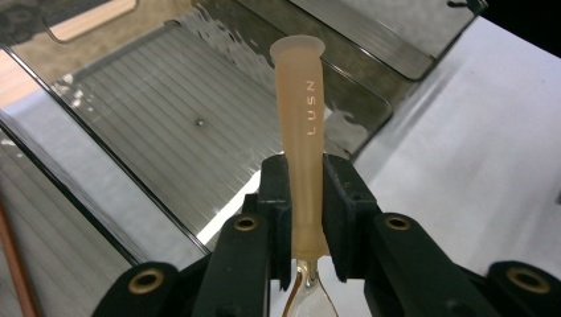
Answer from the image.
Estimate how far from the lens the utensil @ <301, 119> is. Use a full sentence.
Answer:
The camera sees the utensil @ <301, 119> at a depth of 9.3 cm.
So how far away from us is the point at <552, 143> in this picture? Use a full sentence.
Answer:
The distance between the lens and the point at <552, 143> is 30.1 cm.
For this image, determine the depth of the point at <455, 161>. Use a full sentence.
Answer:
The point at <455, 161> is at a depth of 27.8 cm.
